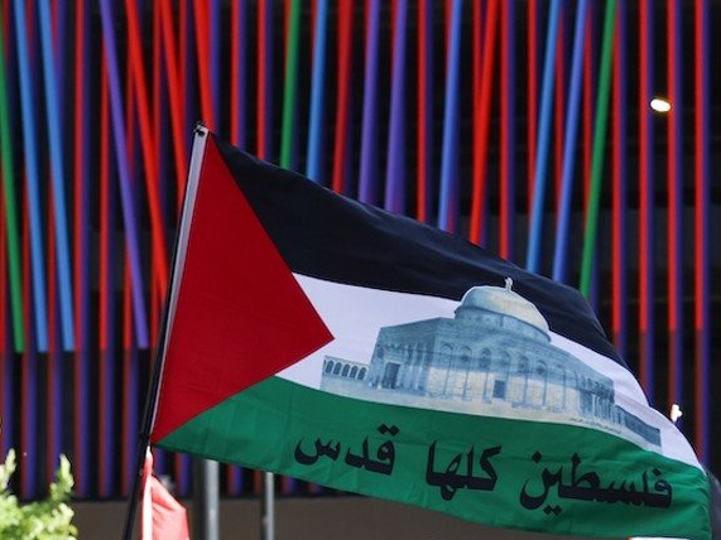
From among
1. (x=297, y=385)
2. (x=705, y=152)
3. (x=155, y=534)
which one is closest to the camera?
(x=297, y=385)

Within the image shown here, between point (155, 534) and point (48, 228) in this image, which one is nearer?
point (155, 534)

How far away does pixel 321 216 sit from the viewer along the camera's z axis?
10922 mm

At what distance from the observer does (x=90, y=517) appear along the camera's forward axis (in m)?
40.1

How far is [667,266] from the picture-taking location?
3751 cm

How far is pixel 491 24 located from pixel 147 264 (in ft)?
19.3

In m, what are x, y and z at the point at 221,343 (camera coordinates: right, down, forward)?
(-0.50, 0.27, 10.47)

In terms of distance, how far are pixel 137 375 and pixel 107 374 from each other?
40cm

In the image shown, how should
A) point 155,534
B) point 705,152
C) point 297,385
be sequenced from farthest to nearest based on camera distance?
point 705,152
point 155,534
point 297,385

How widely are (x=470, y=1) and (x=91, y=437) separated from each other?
800 centimetres

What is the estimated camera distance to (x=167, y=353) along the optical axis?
10.3 m

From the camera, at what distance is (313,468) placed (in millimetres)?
10519

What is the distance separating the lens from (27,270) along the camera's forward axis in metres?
40.4

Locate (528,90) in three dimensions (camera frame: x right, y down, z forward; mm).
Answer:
(2216, -2375, 38243)

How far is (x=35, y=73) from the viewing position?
133 feet

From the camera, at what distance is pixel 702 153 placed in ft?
122

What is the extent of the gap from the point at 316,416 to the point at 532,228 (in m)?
27.5

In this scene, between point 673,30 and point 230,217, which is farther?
point 673,30

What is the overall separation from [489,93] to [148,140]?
4869 millimetres

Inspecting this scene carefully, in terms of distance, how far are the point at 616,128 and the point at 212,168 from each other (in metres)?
27.3

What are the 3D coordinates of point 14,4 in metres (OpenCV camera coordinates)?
(-4.84, -3.72, 40.41)

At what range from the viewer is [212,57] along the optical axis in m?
39.7

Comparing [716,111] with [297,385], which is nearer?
[297,385]
